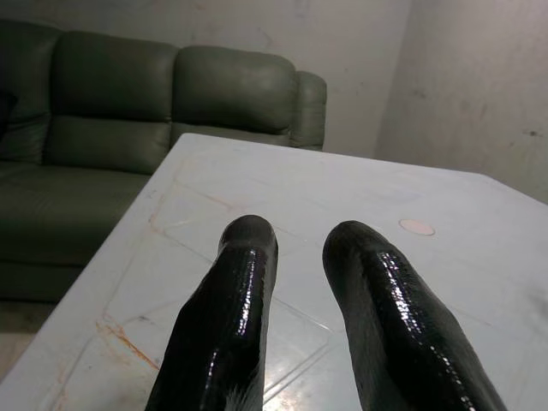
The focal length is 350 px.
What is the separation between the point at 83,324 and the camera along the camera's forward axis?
0.236 metres

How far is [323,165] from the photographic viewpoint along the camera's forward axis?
795mm

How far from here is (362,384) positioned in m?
0.074

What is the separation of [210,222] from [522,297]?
13.48 inches

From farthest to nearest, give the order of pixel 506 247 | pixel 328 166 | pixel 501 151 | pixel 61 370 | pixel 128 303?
pixel 501 151 > pixel 328 166 > pixel 506 247 > pixel 128 303 > pixel 61 370

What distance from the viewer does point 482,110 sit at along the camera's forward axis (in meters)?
1.079

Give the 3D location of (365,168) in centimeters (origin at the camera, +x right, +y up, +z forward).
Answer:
(20.5, 8.7, 81.8)

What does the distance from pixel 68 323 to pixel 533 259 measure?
52.0cm

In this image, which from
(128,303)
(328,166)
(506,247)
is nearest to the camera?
(128,303)

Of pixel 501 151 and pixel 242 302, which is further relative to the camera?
pixel 501 151

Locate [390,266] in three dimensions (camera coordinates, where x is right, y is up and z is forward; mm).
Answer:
(23, -13, 72)

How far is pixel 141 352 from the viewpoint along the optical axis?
0.733 feet

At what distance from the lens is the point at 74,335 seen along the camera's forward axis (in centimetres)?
22.7

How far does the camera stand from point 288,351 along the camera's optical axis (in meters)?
0.243

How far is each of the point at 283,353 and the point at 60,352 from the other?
0.141 metres

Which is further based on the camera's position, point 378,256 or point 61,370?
point 61,370

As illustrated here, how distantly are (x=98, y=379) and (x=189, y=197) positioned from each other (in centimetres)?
28.3

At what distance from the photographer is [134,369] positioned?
0.211 meters

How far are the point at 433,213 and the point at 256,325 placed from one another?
555mm

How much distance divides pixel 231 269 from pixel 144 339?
0.196m

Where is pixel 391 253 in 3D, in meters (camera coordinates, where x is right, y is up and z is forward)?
(0.025, -0.011, 0.077)

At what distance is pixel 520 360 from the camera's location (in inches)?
10.65

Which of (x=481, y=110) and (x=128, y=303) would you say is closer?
(x=128, y=303)
